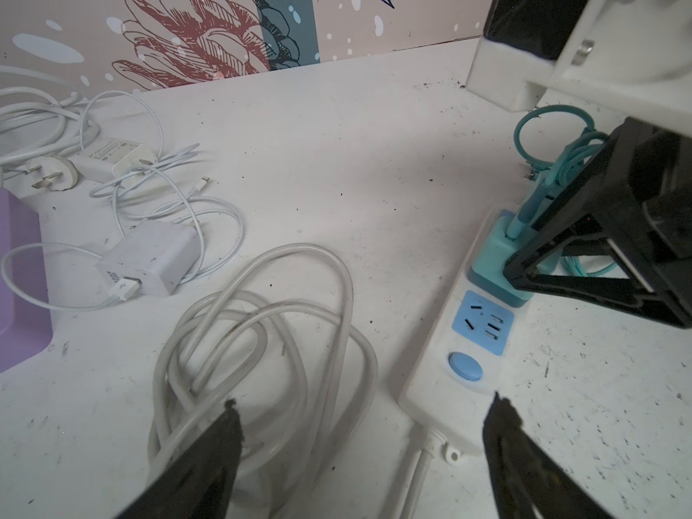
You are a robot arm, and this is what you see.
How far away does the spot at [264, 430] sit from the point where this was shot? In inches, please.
7.4 inches
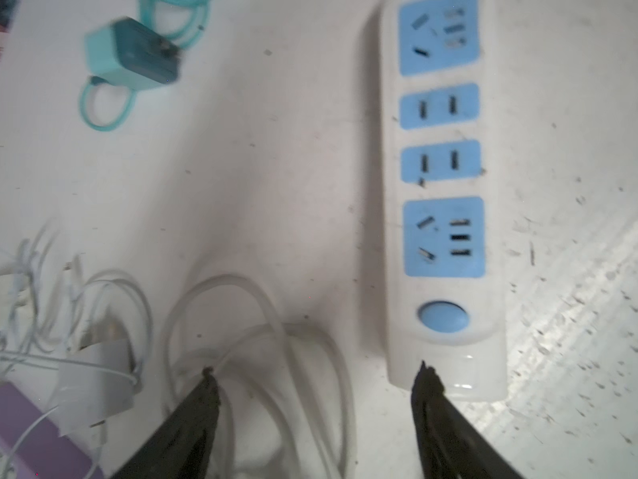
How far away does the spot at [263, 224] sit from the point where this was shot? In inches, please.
7.3 inches
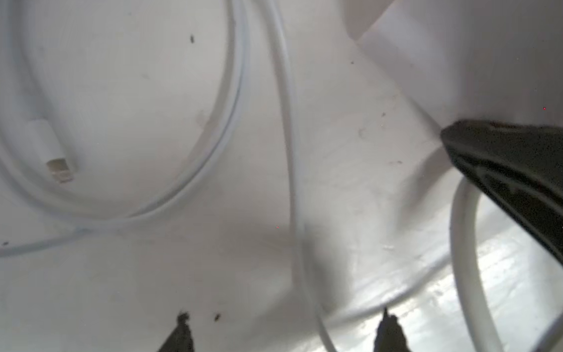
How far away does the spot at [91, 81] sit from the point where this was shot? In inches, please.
4.0 inches
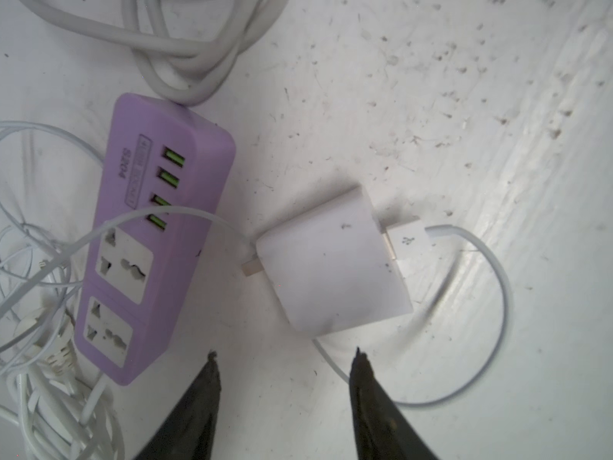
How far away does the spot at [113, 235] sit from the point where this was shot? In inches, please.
5.0 inches
